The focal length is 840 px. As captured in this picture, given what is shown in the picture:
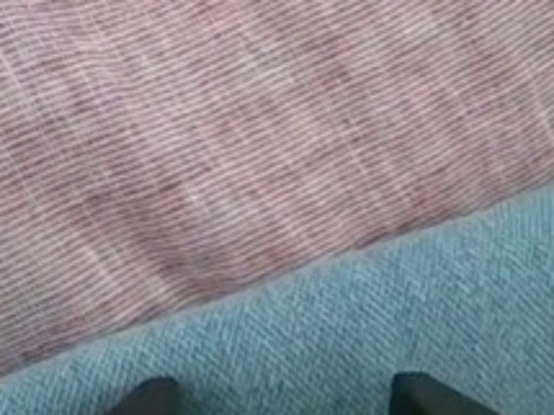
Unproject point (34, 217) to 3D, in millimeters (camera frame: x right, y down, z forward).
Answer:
(-34, 1, 115)

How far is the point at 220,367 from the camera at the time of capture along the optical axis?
0.357ft

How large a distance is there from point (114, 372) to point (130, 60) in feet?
0.15

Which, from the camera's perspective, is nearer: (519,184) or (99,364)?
(99,364)

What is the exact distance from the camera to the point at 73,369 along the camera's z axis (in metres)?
0.11

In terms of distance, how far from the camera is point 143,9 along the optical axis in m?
0.12

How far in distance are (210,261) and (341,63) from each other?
0.120 feet

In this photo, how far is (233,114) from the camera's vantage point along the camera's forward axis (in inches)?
5.00

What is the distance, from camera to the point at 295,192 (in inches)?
5.10

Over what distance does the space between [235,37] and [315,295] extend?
0.04 meters

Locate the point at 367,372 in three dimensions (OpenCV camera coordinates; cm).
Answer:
(1.2, 2.2, 11.3)

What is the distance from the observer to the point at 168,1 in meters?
0.13

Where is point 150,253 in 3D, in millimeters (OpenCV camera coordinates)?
(-19, 7, 123)

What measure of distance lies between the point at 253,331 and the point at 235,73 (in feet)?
0.13

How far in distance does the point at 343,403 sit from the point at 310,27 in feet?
0.19

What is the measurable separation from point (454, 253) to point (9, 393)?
0.06 m

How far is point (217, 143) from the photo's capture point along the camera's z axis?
12.6 cm

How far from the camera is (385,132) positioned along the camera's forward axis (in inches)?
5.28

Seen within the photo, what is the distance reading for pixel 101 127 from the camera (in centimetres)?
11.9
